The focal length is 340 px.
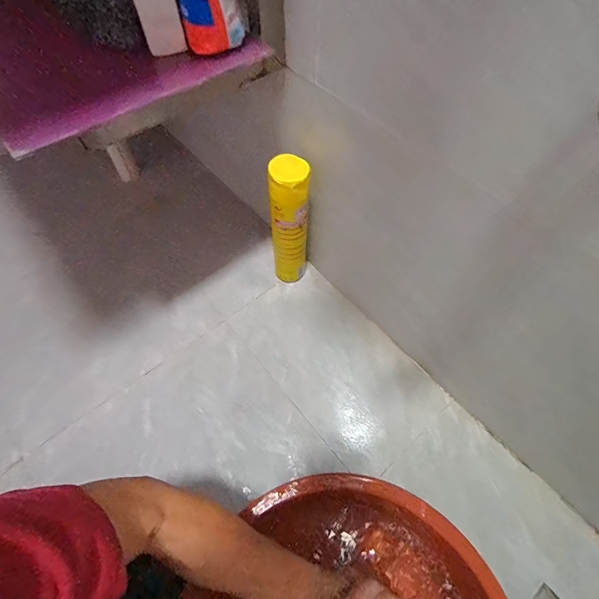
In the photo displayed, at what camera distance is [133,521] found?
27.0 centimetres

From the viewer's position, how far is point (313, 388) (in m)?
0.619

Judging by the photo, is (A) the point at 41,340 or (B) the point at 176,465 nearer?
(B) the point at 176,465

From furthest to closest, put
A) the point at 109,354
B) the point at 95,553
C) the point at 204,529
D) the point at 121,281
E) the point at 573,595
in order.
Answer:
1. the point at 121,281
2. the point at 109,354
3. the point at 573,595
4. the point at 204,529
5. the point at 95,553

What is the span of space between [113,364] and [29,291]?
0.262m

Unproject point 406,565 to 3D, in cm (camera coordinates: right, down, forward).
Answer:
(13.9, 34.6, 44.1)

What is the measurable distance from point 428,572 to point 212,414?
1.266ft

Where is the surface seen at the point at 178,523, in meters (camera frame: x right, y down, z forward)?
(-0.108, 0.199, 0.300)

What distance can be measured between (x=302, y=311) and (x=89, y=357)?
42.8cm

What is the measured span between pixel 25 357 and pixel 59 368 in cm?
7.8

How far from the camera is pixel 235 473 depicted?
54.4cm

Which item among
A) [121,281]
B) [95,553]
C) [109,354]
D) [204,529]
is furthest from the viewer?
[121,281]

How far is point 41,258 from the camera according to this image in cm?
73.4

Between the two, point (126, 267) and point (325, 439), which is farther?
point (126, 267)

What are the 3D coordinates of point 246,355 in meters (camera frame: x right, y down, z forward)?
(-0.103, 0.108, 0.654)

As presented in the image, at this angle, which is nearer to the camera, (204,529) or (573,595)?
(204,529)

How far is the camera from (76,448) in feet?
1.826

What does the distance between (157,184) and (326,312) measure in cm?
49.5

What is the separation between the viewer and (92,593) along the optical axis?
0.670ft

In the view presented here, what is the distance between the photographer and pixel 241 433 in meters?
0.580

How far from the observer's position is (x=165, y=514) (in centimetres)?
29.7

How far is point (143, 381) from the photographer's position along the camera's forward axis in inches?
24.36

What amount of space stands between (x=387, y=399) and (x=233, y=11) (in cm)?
58.4
